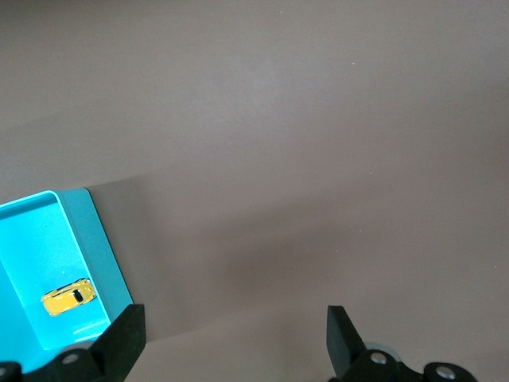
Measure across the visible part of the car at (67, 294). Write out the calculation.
Real size ≈ 4.6 cm
Endpoints: (64, 286), (73, 308)
Size in pixels = √((73 − 64)² + (308 − 286)²) = 24 px
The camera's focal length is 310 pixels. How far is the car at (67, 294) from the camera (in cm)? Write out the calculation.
Distance from the camera = focal length × real size ÷ size in pixels = 310 × 4.6 ÷ 24 = 59.4 cm
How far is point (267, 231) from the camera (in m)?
0.59
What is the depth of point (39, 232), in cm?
60.0
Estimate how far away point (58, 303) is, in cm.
58.8
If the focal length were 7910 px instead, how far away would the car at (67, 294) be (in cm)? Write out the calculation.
Distance from the camera = focal length × real size ÷ size in pixels = 7910 × 4.6 ÷ 24 = 1516.1 cm
